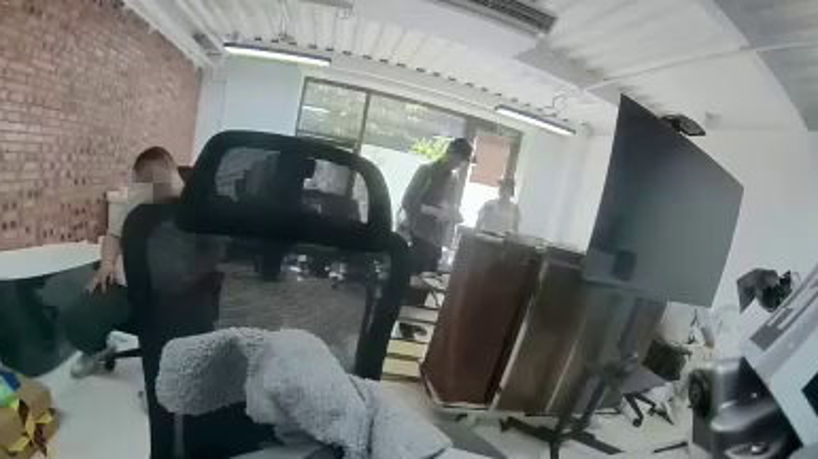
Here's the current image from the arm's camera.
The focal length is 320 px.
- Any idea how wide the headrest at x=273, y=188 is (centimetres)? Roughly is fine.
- 16 cm
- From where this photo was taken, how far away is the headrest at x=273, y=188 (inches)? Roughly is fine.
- 18 in
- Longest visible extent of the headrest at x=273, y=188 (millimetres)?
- 298 mm
